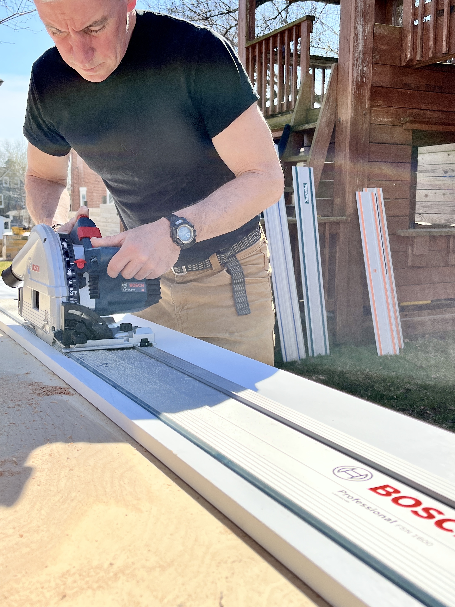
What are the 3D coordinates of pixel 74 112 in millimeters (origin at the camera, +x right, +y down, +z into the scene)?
(-506, -633, 1855)

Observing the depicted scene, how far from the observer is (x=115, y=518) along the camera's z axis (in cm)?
72

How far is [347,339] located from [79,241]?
4.34m

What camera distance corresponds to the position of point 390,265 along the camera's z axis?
212 inches

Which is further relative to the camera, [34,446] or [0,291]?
[0,291]

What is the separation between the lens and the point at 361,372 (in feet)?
15.8

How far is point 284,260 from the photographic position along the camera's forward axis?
17.1ft

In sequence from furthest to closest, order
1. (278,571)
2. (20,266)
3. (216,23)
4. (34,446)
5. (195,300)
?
(216,23), (195,300), (20,266), (34,446), (278,571)

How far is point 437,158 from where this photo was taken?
8.46 metres

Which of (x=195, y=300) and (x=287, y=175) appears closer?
(x=195, y=300)

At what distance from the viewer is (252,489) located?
0.76 metres

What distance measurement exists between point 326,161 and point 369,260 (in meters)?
1.05

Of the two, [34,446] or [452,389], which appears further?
[452,389]

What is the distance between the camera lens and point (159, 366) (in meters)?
1.40

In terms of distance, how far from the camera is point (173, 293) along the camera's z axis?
7.18 feet

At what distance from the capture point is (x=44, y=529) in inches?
27.4

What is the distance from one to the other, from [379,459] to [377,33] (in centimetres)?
518

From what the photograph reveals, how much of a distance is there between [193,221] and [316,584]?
104cm

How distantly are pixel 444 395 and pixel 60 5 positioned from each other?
3.88 m

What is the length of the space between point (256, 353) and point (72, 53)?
119 cm

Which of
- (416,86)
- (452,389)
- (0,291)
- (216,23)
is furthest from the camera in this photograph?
(216,23)

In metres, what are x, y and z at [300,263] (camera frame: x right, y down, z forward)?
(0.69, -0.38, 5.43)

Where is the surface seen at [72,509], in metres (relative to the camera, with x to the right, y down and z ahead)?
(-0.20, 0.26, 0.74)
